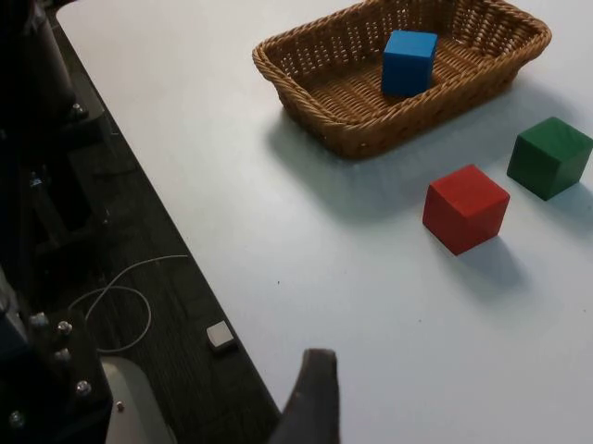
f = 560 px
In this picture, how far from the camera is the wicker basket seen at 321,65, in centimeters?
68
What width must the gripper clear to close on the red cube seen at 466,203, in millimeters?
72
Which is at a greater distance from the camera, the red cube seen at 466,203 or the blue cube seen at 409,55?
blue cube
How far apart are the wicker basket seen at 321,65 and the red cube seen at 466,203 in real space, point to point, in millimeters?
294
